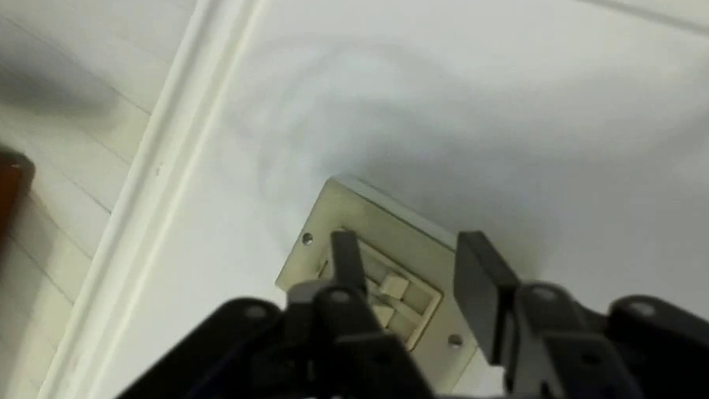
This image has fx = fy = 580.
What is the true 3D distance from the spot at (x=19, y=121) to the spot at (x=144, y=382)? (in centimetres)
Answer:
48.8 cm
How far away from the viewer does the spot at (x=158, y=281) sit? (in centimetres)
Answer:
42.4 cm
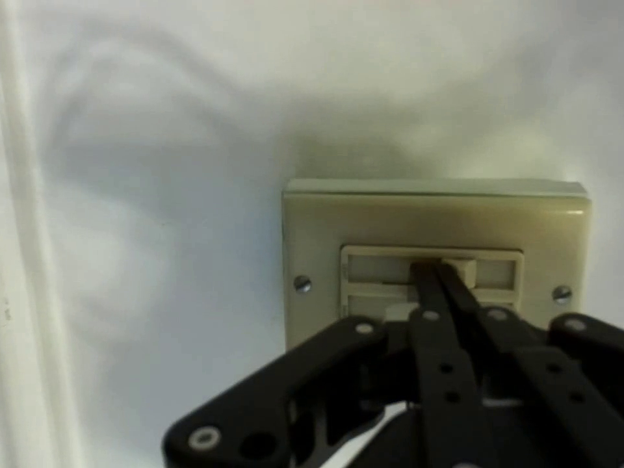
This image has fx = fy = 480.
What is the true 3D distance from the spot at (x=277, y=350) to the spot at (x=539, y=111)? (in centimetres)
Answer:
16.3 cm
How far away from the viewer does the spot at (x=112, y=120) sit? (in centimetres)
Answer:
22.6 cm
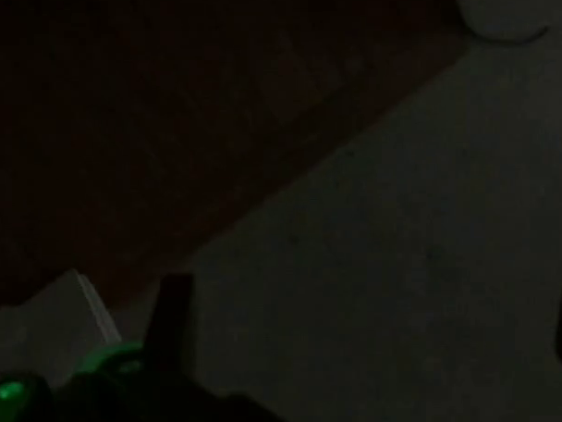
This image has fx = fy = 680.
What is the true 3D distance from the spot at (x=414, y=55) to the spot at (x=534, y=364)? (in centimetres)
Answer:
75.9 cm
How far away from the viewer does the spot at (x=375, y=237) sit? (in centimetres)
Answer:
132.5 cm
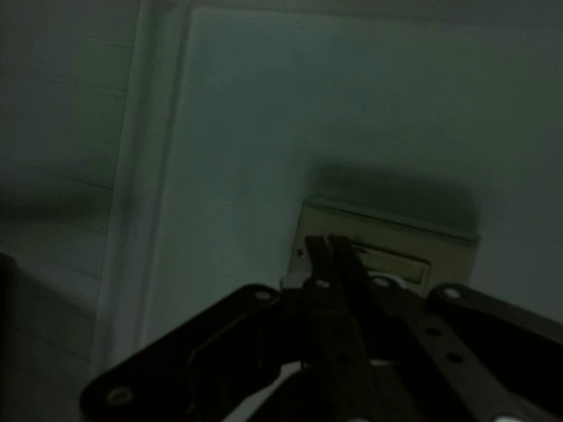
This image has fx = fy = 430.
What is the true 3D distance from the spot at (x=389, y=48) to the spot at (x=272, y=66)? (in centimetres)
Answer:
8.5 cm
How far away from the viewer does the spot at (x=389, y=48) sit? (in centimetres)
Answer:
30.7 cm
